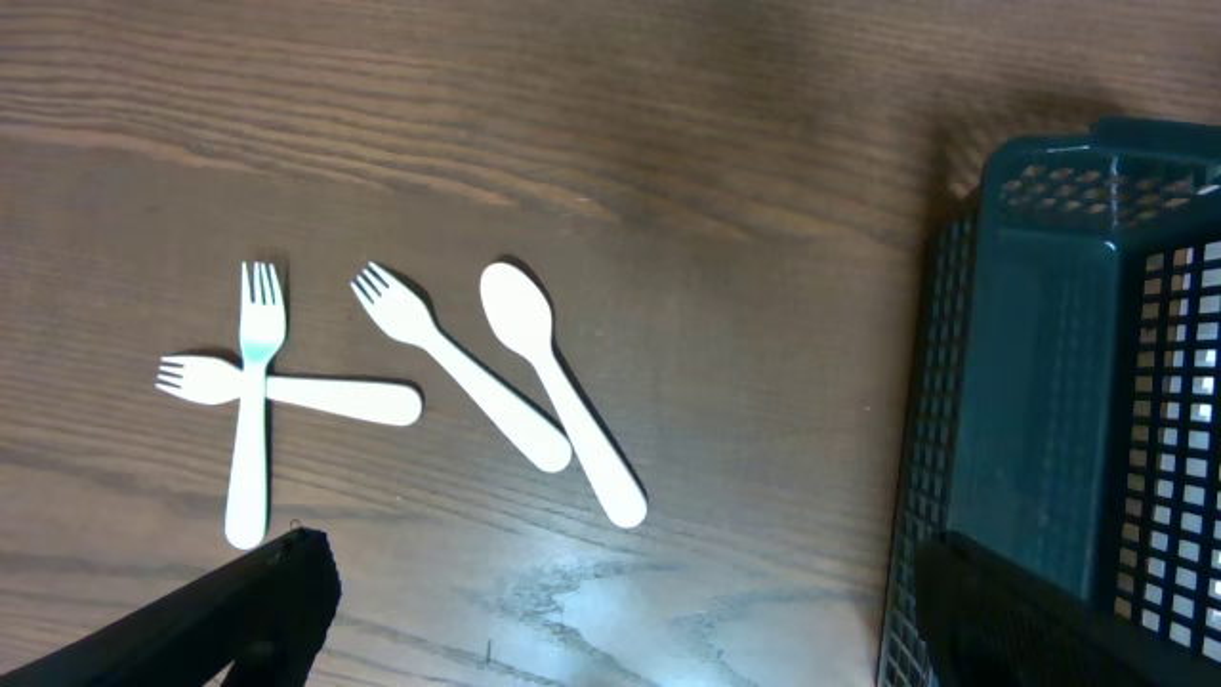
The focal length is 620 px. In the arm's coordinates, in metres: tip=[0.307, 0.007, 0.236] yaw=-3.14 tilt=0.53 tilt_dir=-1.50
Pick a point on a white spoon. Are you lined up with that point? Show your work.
White spoon: pixel (516, 304)
Where the gripper would land: (631, 439)
Error right in the picture ~ -0.065 m
Error up in the picture ~ 0.074 m
Picture right, in the arm's axes = (cos(yaw), sin(yaw)) = (cos(-3.14), sin(-3.14)) = (-1.000, -0.002)
Picture up, in the arm's axes = (-sin(yaw), cos(yaw)) = (0.002, -1.000)
Move = error right * picture right + error up * picture up = -0.065 * (-1.000, -0.002) + 0.074 * (0.002, -1.000) = (0.065, -0.074) m
New position = tip + move = (0.307, 0.007) + (0.065, -0.074) = (0.372, -0.067) m
Length of the move = sqrt(0.065**2 + (-0.074)**2) = 0.098 m
Lined up (within 0.02 m)? 0.098 >= 0.02, so no
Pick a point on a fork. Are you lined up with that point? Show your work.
Fork: pixel (264, 323)
Where the gripper would land: (631, 439)
Error right in the picture ~ -0.211 m
Error up in the picture ~ 0.062 m
Picture right, in the arm's axes = (cos(yaw), sin(yaw)) = (cos(-3.14), sin(-3.14)) = (-1.000, -0.002)
Picture up, in the arm's axes = (-sin(yaw), cos(yaw)) = (0.002, -1.000)
Move = error right * picture right + error up * picture up = -0.211 * (-1.000, -0.002) + 0.062 * (0.002, -1.000) = (0.211, -0.062) m
New position = tip + move = (0.307, 0.007) + (0.211, -0.062) = (0.518, -0.055) m
Length of the move = sqrt(0.211**2 + (-0.062)**2) = 0.220 m
Lined up (within 0.02 m)? 0.220 >= 0.02, so no
